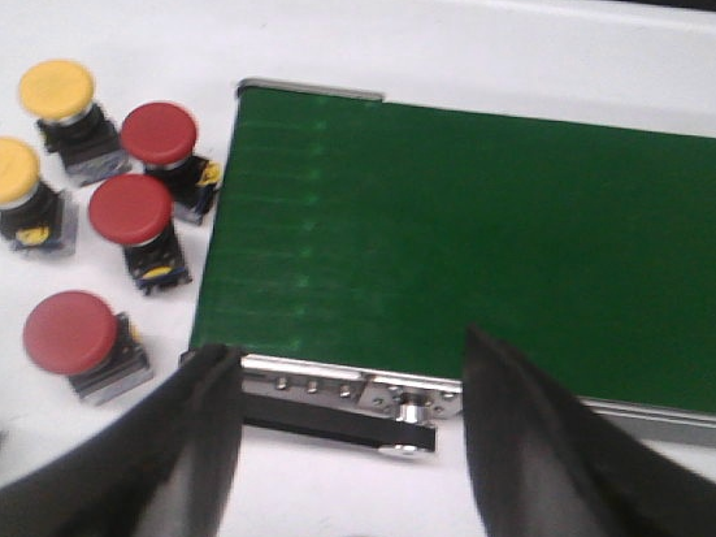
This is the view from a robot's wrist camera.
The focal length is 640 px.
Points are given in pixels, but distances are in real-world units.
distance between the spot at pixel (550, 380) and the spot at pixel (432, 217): 8.5 in
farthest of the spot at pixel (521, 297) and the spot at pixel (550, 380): The spot at pixel (521, 297)
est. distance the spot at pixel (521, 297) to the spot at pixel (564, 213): 2.1 in
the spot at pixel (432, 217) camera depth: 12.4 in
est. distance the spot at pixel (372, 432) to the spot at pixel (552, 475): 8.4 in
